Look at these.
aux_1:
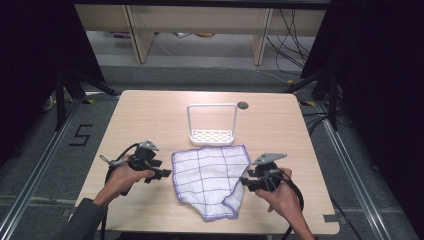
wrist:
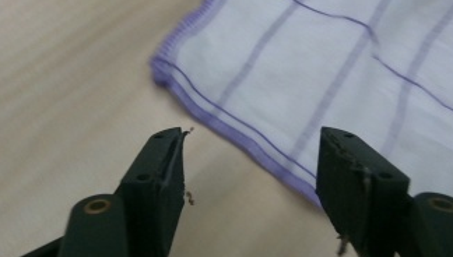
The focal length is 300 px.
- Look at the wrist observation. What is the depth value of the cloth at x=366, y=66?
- 17.5 cm
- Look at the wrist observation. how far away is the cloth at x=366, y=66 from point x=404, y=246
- 13.1 cm
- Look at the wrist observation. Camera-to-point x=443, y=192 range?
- 15.7 cm
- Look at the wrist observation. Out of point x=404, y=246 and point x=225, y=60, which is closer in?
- point x=404, y=246
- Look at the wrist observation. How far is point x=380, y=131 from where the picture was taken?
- 16.3 cm
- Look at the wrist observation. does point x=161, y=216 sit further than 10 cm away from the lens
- no
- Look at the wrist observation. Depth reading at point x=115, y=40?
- 15.8 cm
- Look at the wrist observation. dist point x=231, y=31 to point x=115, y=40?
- 6.2 cm
